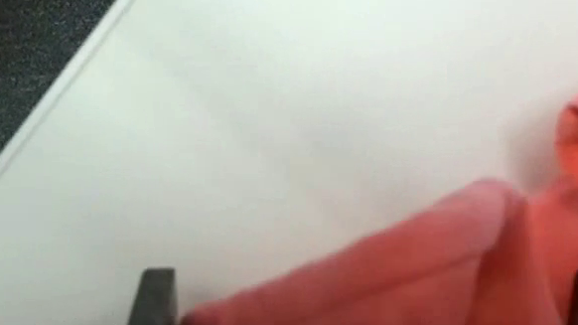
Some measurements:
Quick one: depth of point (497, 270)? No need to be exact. 17 centimeters.
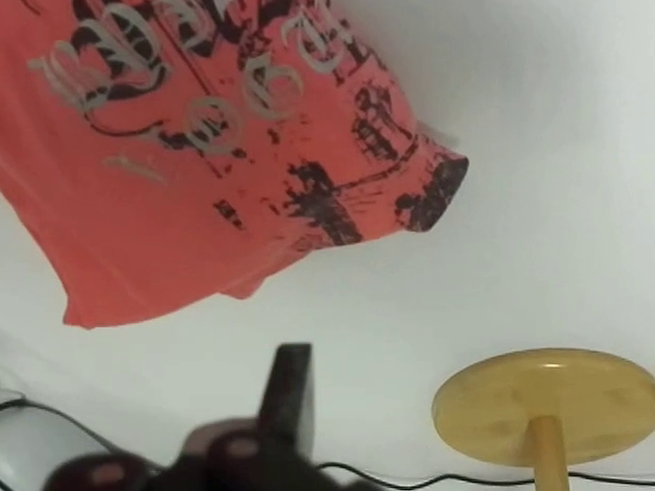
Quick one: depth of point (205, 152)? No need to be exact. 31 centimeters.
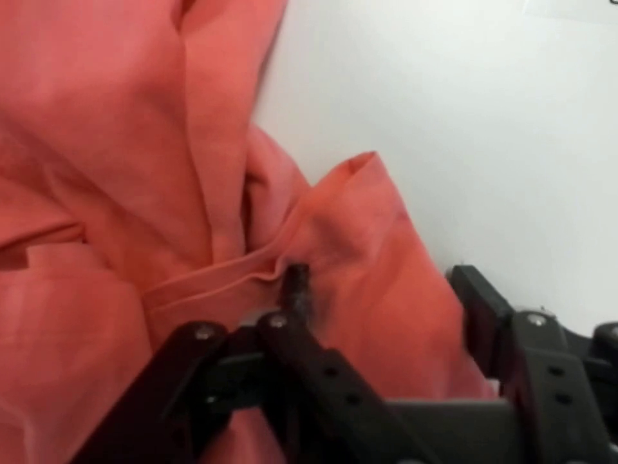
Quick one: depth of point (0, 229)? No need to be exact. 15 centimeters.
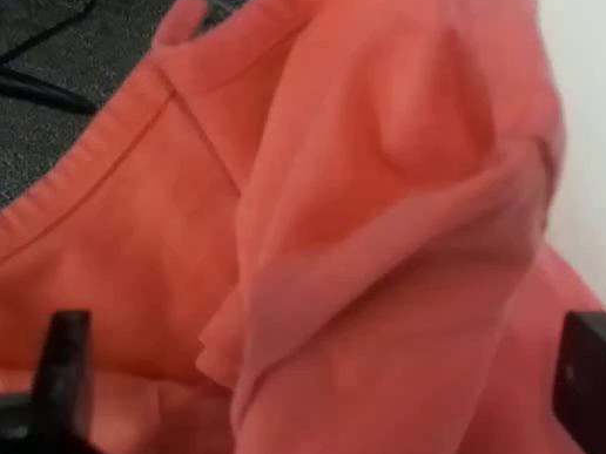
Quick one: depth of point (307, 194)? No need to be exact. 17 centimeters.
